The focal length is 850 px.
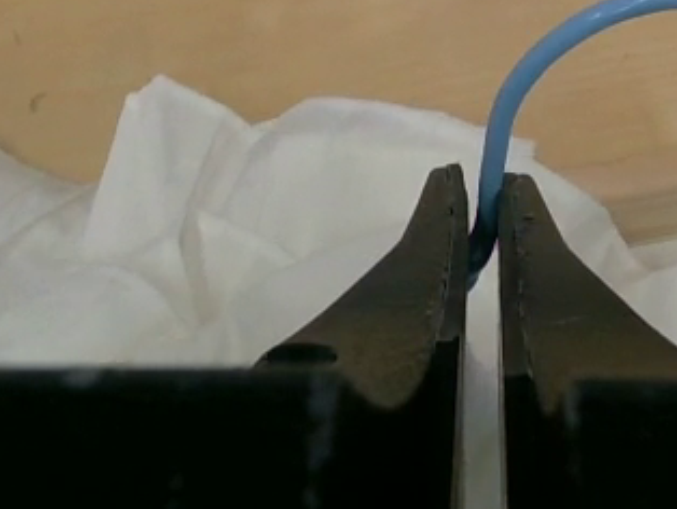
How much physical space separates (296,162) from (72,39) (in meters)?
0.22

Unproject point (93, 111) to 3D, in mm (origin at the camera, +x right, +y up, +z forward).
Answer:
(-126, 77, 461)

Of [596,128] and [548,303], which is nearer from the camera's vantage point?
[548,303]

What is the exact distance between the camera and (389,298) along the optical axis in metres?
0.09

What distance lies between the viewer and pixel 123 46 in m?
0.48

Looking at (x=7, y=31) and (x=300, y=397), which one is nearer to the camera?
(x=300, y=397)

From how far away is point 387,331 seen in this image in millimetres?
83

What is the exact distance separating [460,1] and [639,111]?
0.12 metres

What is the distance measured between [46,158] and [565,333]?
0.41 meters

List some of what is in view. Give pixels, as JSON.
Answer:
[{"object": "thin light-blue wire hanger", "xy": [652, 1]}]

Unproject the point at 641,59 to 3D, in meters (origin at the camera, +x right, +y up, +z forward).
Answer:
(0.148, 0.099, 0.407)

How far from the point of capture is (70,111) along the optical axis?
0.47 m

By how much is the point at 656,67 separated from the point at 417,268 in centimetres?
34.8

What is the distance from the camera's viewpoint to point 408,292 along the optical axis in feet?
0.31

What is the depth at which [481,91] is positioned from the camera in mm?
418

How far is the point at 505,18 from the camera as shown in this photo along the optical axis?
17.13 inches

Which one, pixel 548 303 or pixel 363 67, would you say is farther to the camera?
pixel 363 67

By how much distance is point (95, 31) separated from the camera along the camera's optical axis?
484mm
